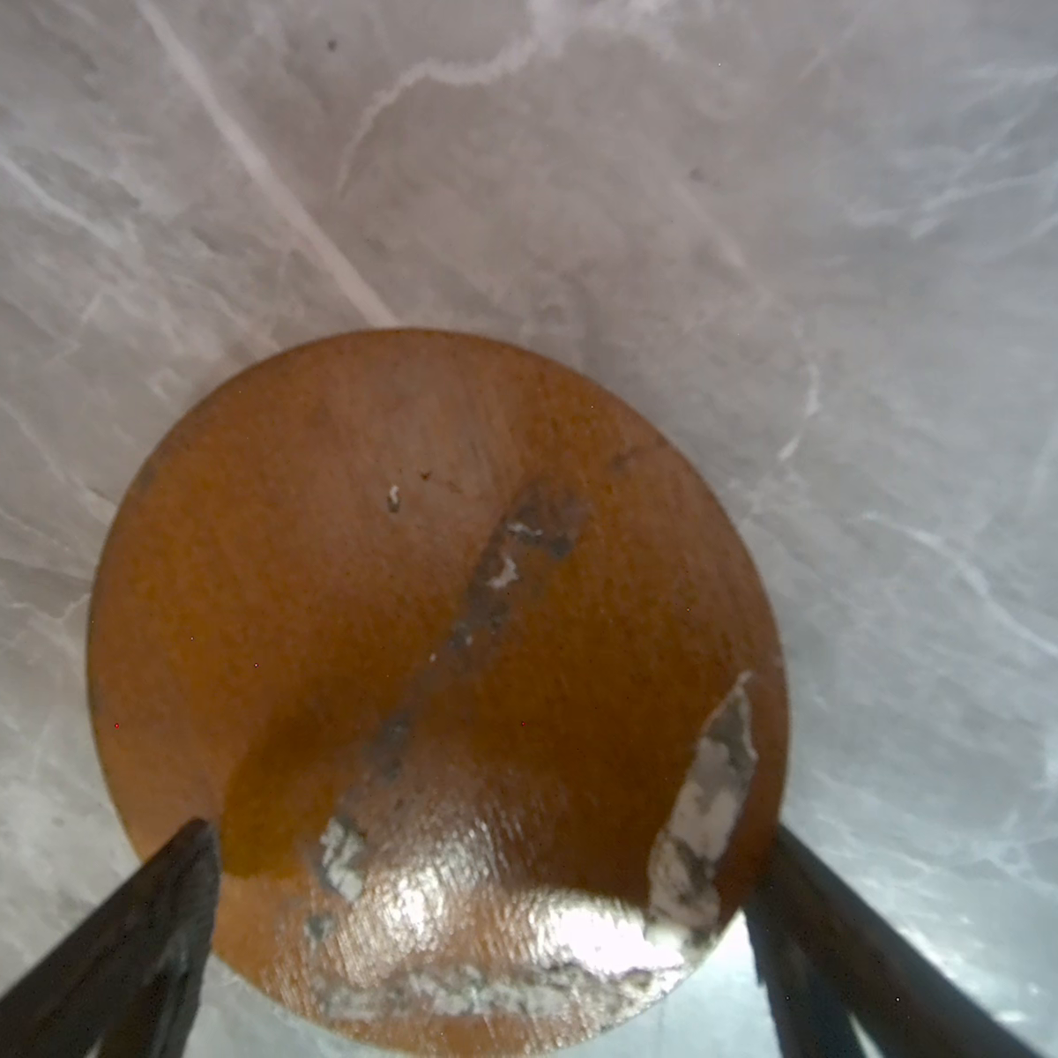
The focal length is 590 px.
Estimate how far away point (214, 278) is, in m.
0.096
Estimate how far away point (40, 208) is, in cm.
9.9
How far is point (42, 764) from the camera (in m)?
0.116
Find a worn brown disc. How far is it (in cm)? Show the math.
Position in the image: (440, 663)
Edges: (90, 692), (785, 692)
Size in the image = 785 - 90 = 695 px
True size ~ 10.3 cm
Depth = focal length * true size / size in the image = 590 * 10.3 / 695 = 8.7 cm
